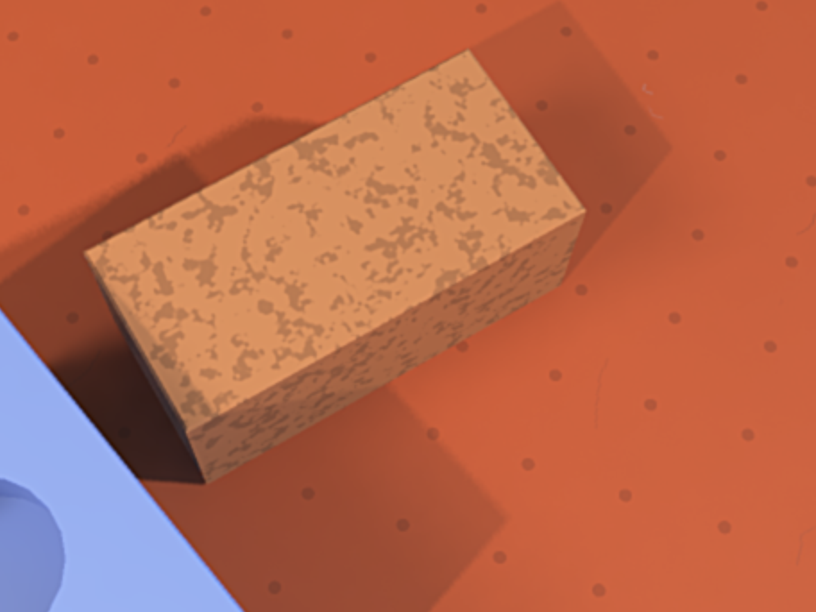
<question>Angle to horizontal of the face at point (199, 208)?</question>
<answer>0°</answer>
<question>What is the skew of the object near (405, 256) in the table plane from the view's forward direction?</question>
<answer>54°</answer>
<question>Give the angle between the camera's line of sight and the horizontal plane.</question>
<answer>68°</answer>
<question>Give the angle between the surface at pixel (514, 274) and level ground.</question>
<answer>90°</answer>
